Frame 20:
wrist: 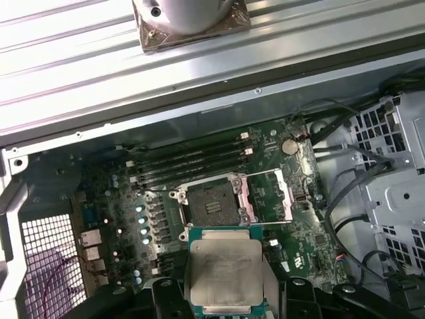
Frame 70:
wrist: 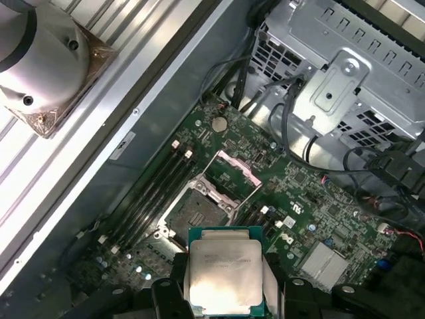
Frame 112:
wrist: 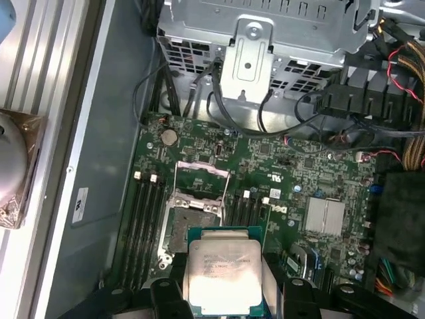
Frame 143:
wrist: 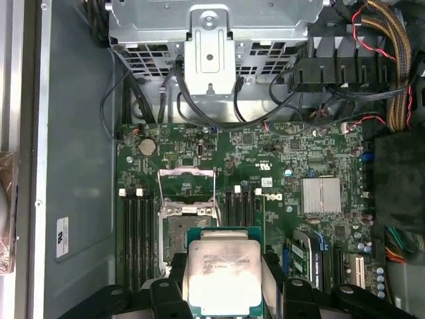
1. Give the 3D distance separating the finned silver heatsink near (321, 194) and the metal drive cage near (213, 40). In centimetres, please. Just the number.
21.1
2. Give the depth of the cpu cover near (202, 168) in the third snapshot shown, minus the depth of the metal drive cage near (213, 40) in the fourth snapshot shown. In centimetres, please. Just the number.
8.7
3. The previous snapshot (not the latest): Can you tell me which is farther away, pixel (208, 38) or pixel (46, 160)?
pixel (46, 160)
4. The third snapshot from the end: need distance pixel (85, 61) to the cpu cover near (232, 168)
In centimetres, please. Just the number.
24.7
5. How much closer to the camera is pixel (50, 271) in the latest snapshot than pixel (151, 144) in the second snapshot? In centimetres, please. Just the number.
10.3
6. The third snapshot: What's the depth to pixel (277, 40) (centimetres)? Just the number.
26.3
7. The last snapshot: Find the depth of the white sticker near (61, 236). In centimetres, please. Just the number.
21.1
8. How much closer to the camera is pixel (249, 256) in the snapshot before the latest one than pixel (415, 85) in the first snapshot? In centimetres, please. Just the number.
10.7
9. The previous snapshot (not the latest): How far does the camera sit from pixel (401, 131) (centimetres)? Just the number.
24.4
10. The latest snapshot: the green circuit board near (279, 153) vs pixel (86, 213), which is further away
green circuit board near (279, 153)
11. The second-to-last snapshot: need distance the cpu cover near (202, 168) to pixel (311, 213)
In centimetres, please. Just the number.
14.5
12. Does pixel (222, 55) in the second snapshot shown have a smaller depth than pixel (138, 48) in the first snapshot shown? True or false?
True.
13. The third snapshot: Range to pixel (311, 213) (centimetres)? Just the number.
32.2
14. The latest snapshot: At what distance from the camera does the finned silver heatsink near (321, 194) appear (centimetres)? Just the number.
31.2
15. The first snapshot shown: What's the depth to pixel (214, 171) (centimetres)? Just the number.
33.9
